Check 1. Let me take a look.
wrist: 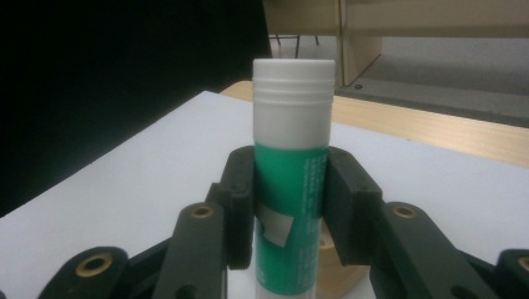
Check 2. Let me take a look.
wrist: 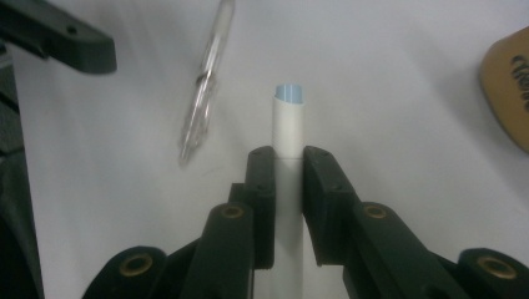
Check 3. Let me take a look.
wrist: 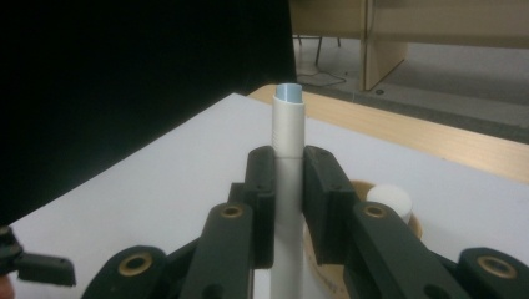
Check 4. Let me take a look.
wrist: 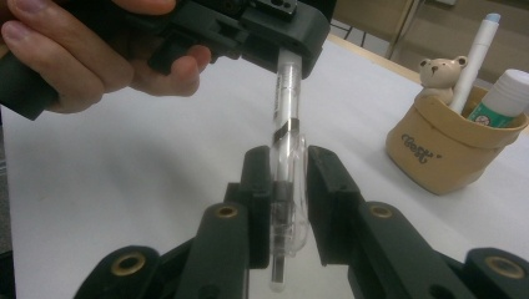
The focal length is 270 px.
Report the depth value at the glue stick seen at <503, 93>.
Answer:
Roughly 19.6 cm from the viewpoint.
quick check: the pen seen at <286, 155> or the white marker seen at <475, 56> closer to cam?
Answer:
It's the pen.
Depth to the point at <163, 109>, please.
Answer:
Roughly 29.7 cm from the viewpoint.
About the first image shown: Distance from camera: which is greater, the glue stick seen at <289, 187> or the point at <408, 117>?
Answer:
The point at <408, 117>, I'd say.
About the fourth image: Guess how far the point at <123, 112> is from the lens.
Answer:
28.5 cm, roughly.
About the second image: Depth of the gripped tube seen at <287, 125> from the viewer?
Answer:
Close to 8.5 cm.
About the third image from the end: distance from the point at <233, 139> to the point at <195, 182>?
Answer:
Somewhere around 3.7 cm.
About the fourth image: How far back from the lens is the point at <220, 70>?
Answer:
It's about 38.1 cm away.
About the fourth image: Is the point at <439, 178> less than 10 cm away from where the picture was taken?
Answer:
No.
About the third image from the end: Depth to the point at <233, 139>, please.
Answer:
17.9 cm, roughly.
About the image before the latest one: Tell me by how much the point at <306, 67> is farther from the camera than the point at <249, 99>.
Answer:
The gap is 170.9 cm.
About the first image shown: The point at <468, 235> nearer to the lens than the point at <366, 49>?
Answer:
Yes.
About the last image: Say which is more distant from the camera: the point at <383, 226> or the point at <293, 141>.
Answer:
It would be the point at <293, 141>.
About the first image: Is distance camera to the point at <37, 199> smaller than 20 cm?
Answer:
No.
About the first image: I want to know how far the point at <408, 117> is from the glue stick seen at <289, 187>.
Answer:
That's roughly 36.7 cm.
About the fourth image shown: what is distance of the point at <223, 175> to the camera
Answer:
About 23.6 cm.
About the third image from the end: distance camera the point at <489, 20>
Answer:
Around 19.9 cm.
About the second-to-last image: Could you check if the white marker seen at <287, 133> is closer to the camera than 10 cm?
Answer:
Yes.
